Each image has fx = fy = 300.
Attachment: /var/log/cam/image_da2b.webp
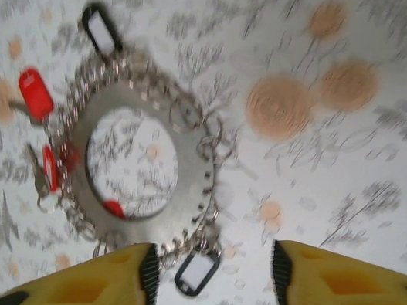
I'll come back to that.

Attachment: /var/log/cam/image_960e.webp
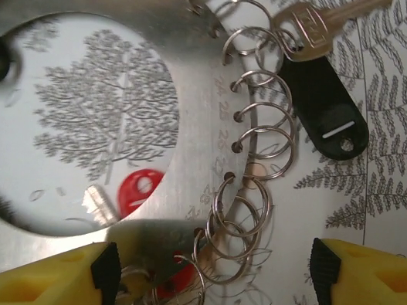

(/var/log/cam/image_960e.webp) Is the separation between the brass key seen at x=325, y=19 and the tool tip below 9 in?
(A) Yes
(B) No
(A) Yes

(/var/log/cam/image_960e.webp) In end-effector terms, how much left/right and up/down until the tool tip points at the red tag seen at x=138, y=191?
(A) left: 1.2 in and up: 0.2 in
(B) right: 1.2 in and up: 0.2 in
(A) left: 1.2 in and up: 0.2 in

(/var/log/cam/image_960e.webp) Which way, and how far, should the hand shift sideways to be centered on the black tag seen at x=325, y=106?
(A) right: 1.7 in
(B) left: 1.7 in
(A) right: 1.7 in

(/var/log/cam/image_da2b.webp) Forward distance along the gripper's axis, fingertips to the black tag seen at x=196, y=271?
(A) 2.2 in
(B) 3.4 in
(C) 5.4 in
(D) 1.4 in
(B) 3.4 in

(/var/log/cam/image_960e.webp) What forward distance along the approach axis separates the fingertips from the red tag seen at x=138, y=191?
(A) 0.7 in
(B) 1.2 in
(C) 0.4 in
(B) 1.2 in

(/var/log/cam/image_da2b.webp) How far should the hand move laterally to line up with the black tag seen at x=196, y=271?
left: 0.4 in

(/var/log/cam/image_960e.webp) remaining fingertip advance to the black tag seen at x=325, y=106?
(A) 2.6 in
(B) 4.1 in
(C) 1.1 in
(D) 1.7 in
(D) 1.7 in

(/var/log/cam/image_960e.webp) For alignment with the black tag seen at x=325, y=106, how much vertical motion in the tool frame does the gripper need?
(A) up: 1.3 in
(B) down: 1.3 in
(A) up: 1.3 in

